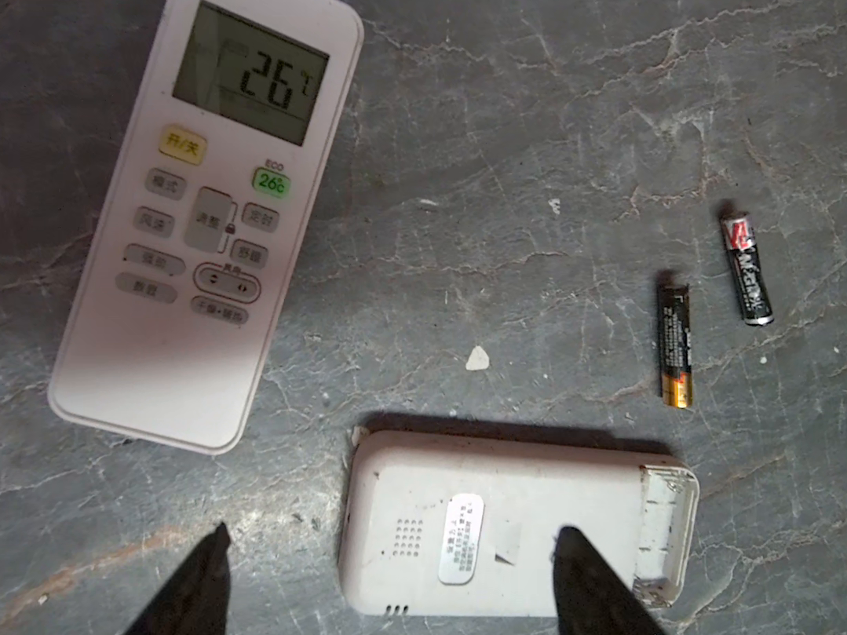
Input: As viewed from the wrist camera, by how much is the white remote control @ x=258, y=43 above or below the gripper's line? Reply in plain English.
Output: In the gripper's frame, the white remote control @ x=258, y=43's up/down displacement from the approach line is 7.1 cm up.
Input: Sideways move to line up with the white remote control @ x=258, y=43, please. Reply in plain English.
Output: The left-right offset of the white remote control @ x=258, y=43 with respect to the end effector is 3.6 cm left.
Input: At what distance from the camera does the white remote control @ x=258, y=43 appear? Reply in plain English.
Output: In camera coordinates, the white remote control @ x=258, y=43 has a depth of 15.3 cm.
